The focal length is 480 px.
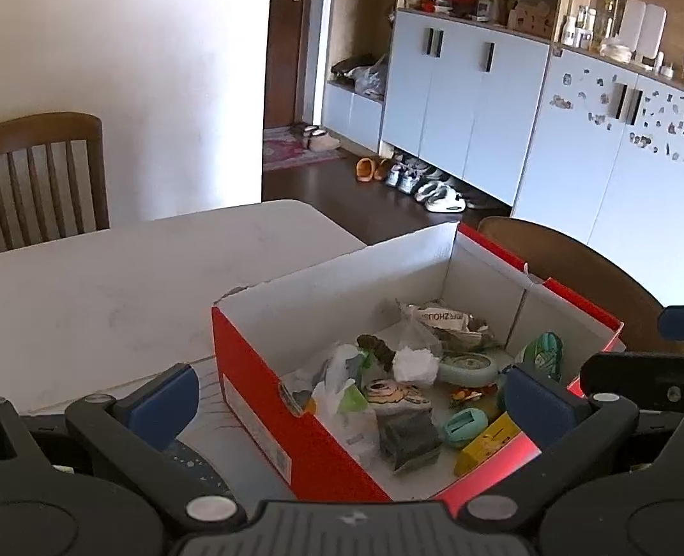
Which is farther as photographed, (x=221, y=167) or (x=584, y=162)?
(x=584, y=162)

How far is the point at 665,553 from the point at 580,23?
2.183 meters

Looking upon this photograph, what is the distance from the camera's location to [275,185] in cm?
254.4

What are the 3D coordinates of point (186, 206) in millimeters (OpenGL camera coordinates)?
(-476, 214, -1409)

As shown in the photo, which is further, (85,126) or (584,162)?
(584,162)

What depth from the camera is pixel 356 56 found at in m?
3.009

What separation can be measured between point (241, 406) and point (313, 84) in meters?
3.025

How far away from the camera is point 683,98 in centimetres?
131.6

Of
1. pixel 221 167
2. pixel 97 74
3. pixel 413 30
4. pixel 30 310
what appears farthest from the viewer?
pixel 413 30

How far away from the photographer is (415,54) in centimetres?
232.9

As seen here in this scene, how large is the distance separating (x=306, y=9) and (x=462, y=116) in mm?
1411

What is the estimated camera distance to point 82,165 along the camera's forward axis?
107.2cm

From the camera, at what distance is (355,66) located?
9.461 ft

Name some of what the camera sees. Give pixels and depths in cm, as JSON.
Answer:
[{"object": "table", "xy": [39, 300], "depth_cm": 47.4}]

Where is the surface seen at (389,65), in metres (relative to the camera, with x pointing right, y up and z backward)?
(0.265, 1.186, -2.496)

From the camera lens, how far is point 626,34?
160.5 centimetres

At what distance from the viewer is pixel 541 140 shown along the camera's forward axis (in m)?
1.896

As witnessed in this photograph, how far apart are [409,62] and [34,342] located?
2402mm
